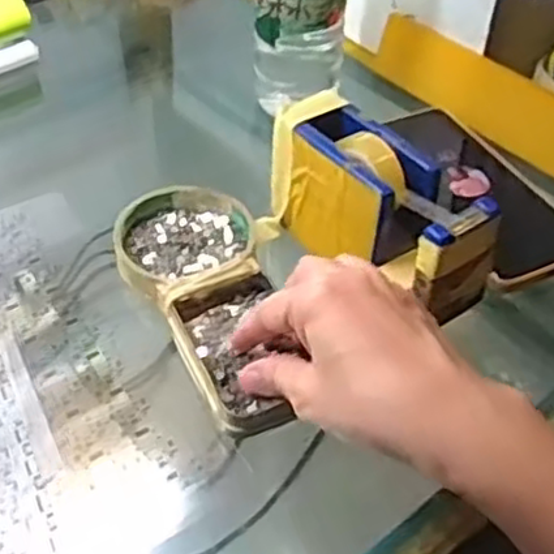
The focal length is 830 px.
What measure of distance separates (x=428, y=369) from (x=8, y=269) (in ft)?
0.891

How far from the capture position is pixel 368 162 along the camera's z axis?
1.479 feet

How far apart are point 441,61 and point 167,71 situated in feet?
1.467

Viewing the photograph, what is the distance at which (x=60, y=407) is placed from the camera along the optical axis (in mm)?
431

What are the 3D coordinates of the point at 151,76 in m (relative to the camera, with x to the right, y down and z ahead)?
(-0.154, -0.247, 0.993)

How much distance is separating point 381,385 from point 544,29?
41.1 centimetres

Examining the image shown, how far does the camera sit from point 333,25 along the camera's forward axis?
0.570 meters

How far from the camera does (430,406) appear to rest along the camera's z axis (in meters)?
0.342

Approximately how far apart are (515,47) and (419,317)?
34.9 cm

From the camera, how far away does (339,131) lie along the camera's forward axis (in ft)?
1.625

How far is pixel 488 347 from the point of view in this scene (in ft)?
2.336

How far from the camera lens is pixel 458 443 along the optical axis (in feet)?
1.098

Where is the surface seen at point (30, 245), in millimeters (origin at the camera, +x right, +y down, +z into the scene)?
(-156, -20, 515)

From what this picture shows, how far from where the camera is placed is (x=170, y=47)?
38.15 inches

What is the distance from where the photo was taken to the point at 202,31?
0.943m

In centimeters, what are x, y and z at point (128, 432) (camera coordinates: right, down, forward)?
(-7.5, 7.6, 42.4)

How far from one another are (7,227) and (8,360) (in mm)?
111
